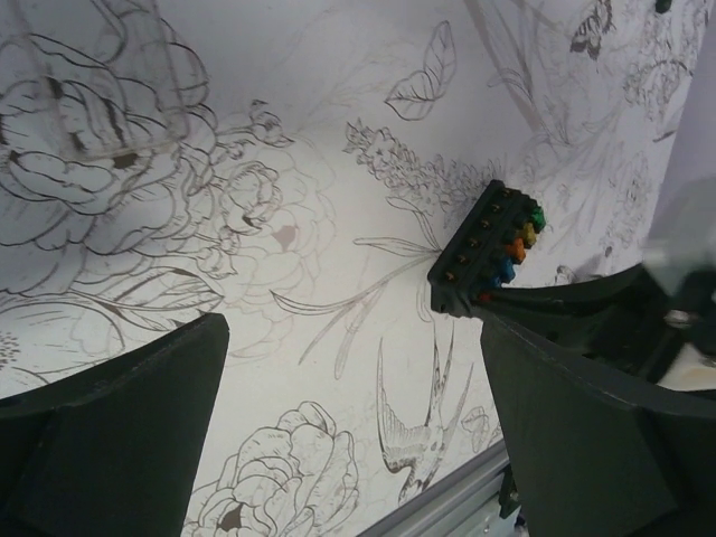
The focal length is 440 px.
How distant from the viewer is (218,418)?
0.693ft

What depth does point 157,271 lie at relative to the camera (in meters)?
0.173

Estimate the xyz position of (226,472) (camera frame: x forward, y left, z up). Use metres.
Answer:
(0.223, 0.068, -0.104)

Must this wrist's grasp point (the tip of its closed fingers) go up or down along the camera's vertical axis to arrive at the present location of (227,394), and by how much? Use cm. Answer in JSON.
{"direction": "down", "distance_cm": 4.2}

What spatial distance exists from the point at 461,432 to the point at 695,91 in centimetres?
61.4

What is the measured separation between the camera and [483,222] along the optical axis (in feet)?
0.993

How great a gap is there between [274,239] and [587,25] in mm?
339

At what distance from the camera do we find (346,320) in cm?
25.4

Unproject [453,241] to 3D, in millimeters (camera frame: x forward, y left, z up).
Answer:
(301, -65, 20)

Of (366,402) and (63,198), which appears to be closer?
(63,198)

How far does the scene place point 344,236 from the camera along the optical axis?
23.6 centimetres

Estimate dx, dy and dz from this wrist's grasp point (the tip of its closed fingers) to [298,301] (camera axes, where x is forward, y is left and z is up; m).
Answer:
(0.077, 0.025, 0.002)

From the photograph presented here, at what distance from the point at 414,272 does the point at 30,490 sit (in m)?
0.241

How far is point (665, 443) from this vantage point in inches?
2.43

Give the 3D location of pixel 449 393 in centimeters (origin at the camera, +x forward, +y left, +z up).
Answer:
(36.1, -7.5, -10.1)

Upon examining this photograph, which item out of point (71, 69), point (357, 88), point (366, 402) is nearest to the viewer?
point (71, 69)

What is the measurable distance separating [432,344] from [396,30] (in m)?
0.206

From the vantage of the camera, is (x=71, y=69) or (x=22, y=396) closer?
(x=22, y=396)

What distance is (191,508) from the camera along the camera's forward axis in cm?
21.3

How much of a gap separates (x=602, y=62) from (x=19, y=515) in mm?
490

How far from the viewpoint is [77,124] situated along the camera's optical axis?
14.3 cm

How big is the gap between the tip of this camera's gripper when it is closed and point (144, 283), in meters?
0.081

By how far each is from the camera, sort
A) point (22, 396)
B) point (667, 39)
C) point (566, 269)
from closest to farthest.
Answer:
1. point (22, 396)
2. point (566, 269)
3. point (667, 39)

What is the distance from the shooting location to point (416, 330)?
305 millimetres

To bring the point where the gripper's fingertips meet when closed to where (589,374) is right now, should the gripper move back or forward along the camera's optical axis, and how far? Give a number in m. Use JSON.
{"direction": "back", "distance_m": 0.059}

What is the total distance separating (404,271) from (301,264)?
0.082m

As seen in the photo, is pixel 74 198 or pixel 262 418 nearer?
pixel 74 198
